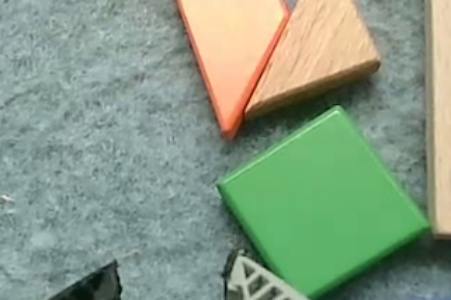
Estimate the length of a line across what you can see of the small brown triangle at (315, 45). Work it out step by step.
Actual size: about 2.3 cm
Edge pixels: (284, 31), (371, 72)
Apparent size = sqrt((371 - 284)^2 + (72 - 31)^2) = 96 px
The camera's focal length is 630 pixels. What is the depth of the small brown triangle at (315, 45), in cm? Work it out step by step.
Depth = focal length * actual size / apparent size = 630 * 2.3 / 96 = 15.1 cm
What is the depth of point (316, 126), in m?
0.15
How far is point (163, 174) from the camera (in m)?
0.17
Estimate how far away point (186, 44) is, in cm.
17.2
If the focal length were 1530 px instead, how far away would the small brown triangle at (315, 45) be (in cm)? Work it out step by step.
Depth = focal length * actual size / apparent size = 1530 * 2.3 / 96 = 36.7 cm
